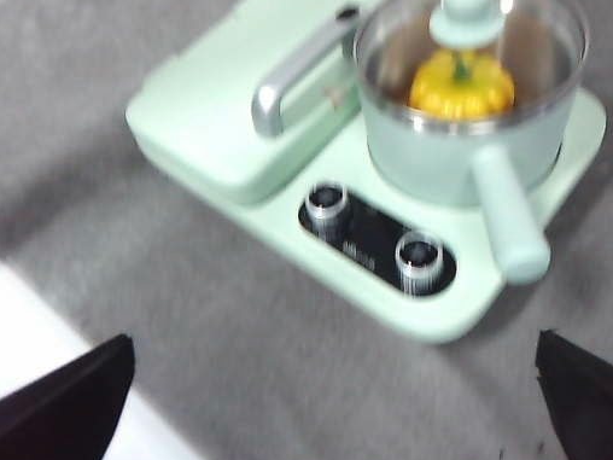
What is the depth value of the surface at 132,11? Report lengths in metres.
0.738 m
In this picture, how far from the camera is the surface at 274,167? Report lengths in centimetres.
43.3 cm
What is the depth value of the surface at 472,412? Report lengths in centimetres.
37.7 cm
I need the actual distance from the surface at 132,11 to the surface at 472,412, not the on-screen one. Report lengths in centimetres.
65.3 cm
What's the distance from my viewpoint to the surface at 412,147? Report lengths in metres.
0.372 m
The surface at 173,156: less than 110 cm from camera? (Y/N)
Y
